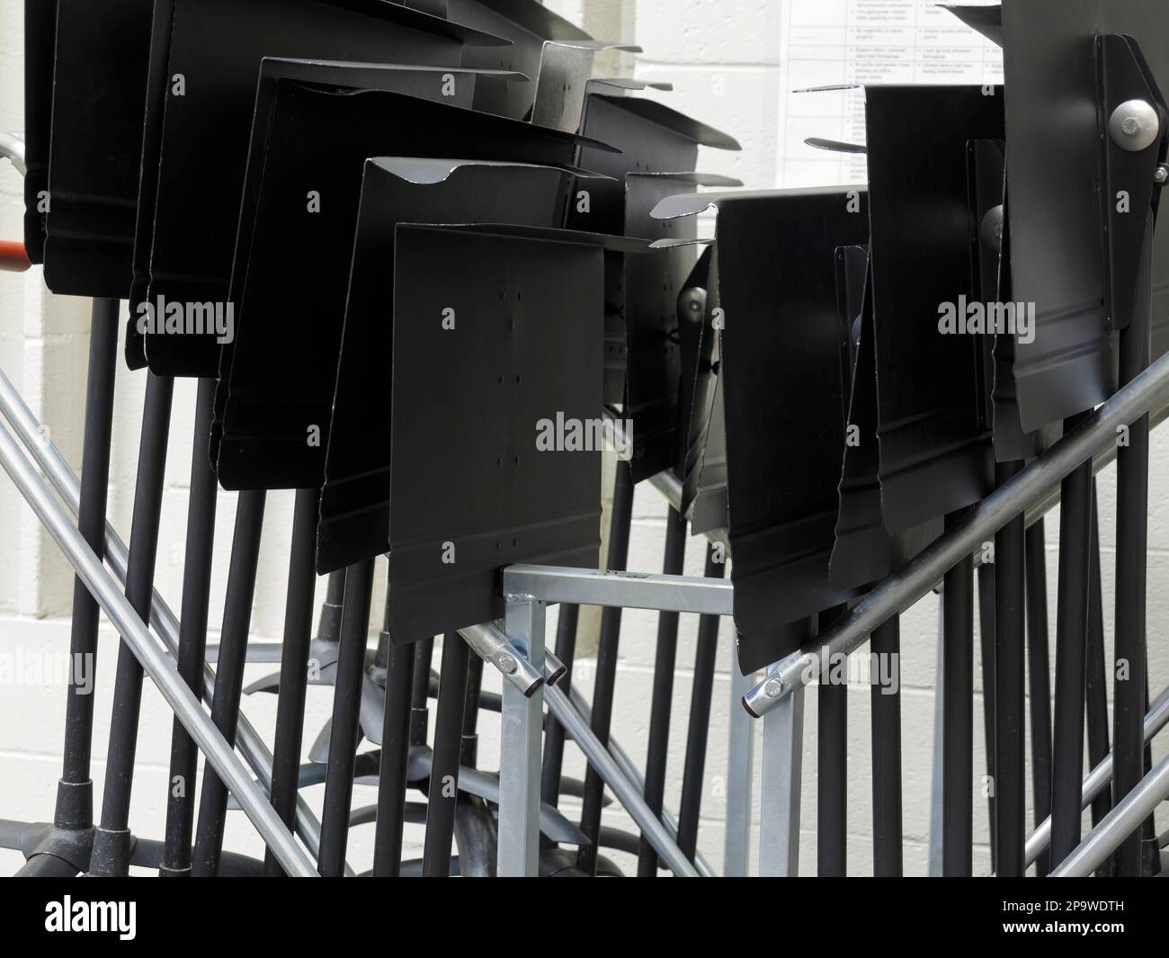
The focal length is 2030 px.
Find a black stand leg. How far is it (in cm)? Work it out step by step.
Location: (85, 604)
Endpoints: (71, 828), (104, 299)
Apparent span = √((104 - 71)² + (828 - 299)²) = 530 px
Physical span ≈ 44.5 cm
Distance = focal length · physical span / apparent span = 2030 · 44.5 / 530 = 170.4 cm
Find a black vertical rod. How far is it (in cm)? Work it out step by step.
Location: (1130, 575)
Endpoints: (1126, 874), (1149, 219)
Apparent span = √((1149 - 1126)² + (874 - 219)²) = 655 px
Physical span ≈ 46.5 cm
Distance = focal length · physical span / apparent span = 2030 · 46.5 / 655 = 144.1 cm
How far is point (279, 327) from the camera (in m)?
1.455
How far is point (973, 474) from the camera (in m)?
1.422
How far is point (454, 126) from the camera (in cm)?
146.7
